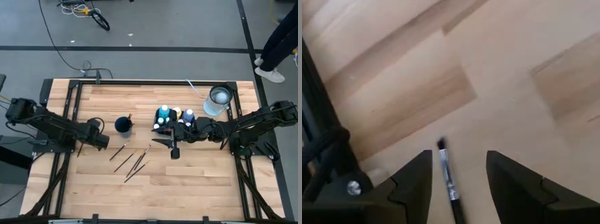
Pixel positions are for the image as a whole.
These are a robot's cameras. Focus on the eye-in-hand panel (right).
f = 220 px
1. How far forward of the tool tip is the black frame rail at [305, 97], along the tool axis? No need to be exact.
6 centimeters
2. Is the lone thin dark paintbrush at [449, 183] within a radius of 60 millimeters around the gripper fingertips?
yes
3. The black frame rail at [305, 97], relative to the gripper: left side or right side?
left
